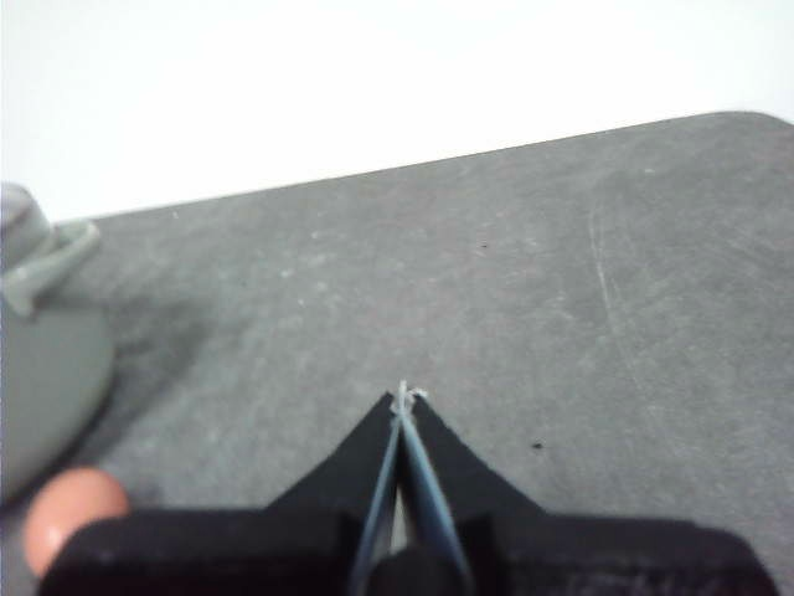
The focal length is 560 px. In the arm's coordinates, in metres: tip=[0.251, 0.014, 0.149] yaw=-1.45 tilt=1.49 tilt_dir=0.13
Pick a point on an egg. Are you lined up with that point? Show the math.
Egg: at (83, 496)
Where the gripper would land if it went straight down: below the picture
Gap right in the picture ≈ -0.170 m
Gap up in the picture ≈ 0.089 m
Picture right, in the arm's axes = (cos(yaw), sin(yaw)) = (cos(-1.45), sin(-1.45)) = (0.121, -0.993)
Picture up, in the arm's axes = (-sin(yaw), cos(yaw)) = (0.993, 0.121)
Move = gap right × picture right + gap up × picture up = -0.170 × (0.121, -0.993) + 0.089 × (0.993, 0.121) = (0.068, 0.180) m
Goal = tip + move = (0.251, 0.014) + (0.068, 0.180) = (0.319, 0.194) m
Distance to move = √(0.068² + 0.180²) = 0.192 m
Lined up (within 0.02 m)? 0.192 ≥ 0.02, so no
